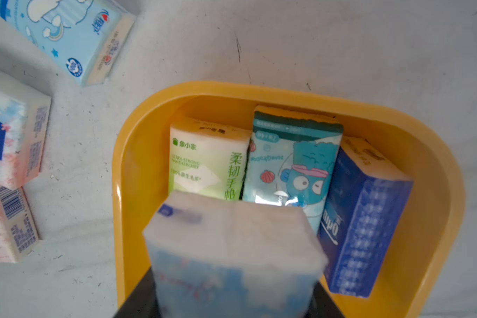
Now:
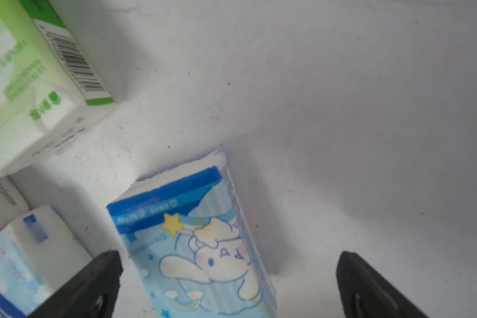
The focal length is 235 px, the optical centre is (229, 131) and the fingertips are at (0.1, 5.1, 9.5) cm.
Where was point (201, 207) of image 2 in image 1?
out of view
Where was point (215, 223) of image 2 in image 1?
out of view
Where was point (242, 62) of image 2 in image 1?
out of view
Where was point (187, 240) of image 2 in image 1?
out of view
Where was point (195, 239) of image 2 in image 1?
out of view
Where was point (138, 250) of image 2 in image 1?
[15, 17]
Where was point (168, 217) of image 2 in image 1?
out of view
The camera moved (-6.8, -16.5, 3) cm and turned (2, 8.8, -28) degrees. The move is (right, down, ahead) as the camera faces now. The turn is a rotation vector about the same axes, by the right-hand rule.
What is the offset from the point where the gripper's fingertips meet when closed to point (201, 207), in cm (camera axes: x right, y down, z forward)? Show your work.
Same point in image 1: out of view, so can't triangulate
Depth by eye ≈ 9.1 cm
Right of the camera ≈ -1.1 cm
Down from the camera ≈ 2.7 cm
From the fingertips = (right, down, depth) - fingertips = (-1.1, 2.7, 9.1) - (0.1, 5.1, 9.5) = (-1.2, -2.4, -0.4) cm
Between the fingers? no
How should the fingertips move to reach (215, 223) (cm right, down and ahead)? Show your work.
Same point in image 1: out of view, so can't triangulate
Depth by eye ≈ 9.1 cm
Right of the camera ≈ -0.5 cm
Down from the camera ≈ 3.3 cm
From the fingertips = (right, down, depth) - fingertips = (-0.5, 3.3, 9.1) - (0.1, 5.1, 9.5) = (-0.6, -1.8, -0.4) cm
Between the fingers? maybe
